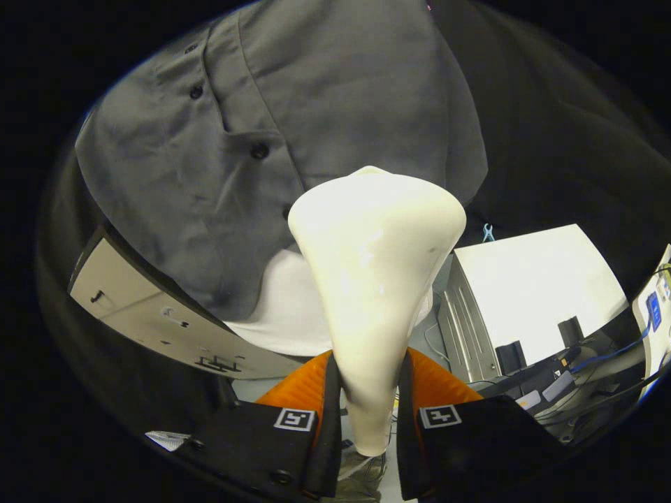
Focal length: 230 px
Out of pixel (497, 191) and the hanging shirt at pixel (279, 140), which one is the farther away? Use a full sentence.
When pixel (497, 191) and the hanging shirt at pixel (279, 140) are compared by camera distance, the farther is pixel (497, 191).
Which one is less deep in the scene, pixel (374, 157) or pixel (291, 121)? Use a full sentence.
Looking at pixel (374, 157) and pixel (291, 121), the camera sits closer to pixel (291, 121).
What's the z-distance of pixel (215, 128) from the camera? Use a full sentence.
Seen from the camera, pixel (215, 128) lies at a depth of 181 mm.
